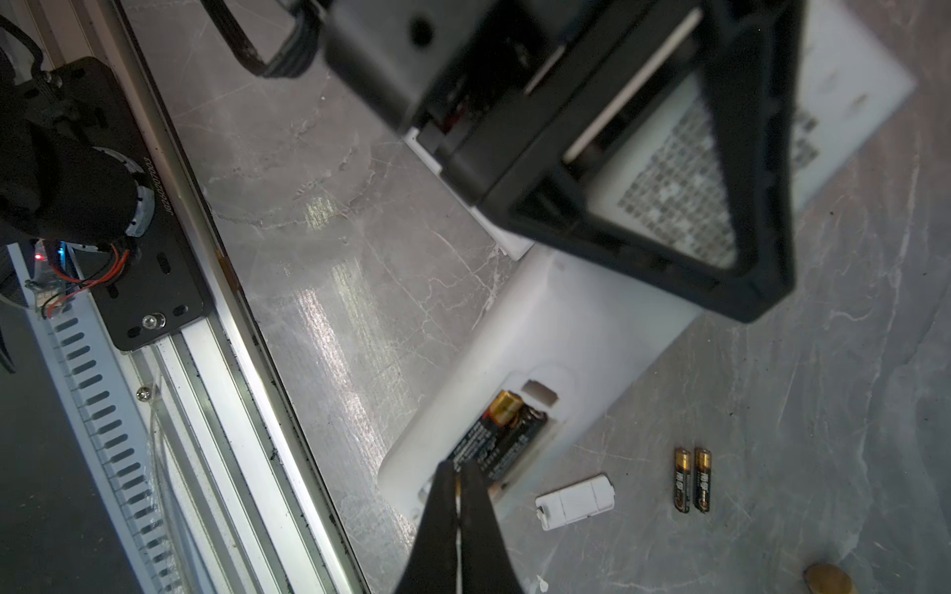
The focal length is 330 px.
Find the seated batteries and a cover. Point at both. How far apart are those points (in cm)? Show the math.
Seated batteries: at (506, 434), depth ≈ 10.9 cm
Cover: at (575, 501), depth ≈ 26.3 cm
Difference in the image plane ≈ 13.5 cm
Depth difference = 26.3 − 10.9 = 15.4 cm
Straight-line distance = √(difference in the image plane² + depth difference²) = √(13.5² + 15.4²) = 20.5 cm
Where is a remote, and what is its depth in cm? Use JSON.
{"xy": [566, 318], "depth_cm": 9.4}
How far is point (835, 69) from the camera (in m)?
0.072
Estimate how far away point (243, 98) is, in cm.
26.1
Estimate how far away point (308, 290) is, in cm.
25.9
